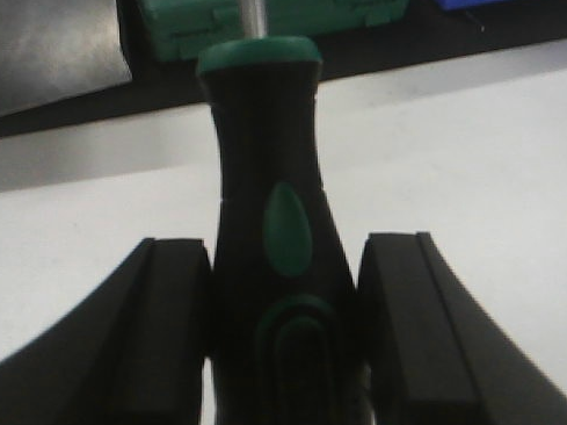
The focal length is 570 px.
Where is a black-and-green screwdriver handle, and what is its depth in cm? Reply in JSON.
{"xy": [284, 358], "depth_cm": 10.0}
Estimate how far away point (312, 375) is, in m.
0.100
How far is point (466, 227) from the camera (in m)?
0.562
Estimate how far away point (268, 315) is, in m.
0.102
